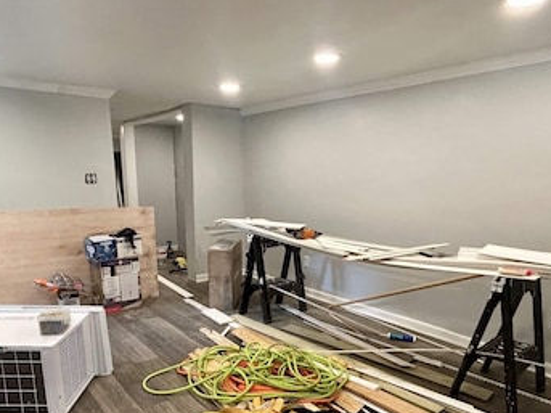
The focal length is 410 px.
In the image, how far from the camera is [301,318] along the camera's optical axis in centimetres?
384

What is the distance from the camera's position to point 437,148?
3.56 m

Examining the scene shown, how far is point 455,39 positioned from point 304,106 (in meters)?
2.09

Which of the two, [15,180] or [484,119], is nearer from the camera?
[484,119]

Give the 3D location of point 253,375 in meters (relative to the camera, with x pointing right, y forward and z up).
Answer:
(-0.15, 2.61, -1.15)

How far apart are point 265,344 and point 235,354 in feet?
1.09

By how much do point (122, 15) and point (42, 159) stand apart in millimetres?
2478

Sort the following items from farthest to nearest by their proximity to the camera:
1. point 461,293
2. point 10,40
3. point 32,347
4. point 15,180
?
point 15,180
point 461,293
point 10,40
point 32,347

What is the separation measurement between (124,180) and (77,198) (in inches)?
89.6

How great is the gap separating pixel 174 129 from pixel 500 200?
5155 mm

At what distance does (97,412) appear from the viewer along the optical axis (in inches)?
88.7

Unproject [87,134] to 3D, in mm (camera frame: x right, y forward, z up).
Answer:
(-1988, 4472, 711)

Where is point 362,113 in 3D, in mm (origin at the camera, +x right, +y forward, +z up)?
(815, 4134, 829)

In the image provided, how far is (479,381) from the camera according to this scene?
2.68 meters

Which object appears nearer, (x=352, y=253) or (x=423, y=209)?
(x=352, y=253)

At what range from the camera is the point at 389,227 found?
3.90 metres

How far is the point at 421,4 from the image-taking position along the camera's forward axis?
223 cm

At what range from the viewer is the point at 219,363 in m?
2.80

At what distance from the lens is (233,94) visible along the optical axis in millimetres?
4519

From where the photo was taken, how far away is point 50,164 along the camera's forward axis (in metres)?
4.26

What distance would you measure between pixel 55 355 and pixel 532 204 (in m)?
3.27

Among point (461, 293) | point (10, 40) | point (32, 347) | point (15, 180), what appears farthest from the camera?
point (15, 180)

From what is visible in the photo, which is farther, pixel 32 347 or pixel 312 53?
pixel 312 53
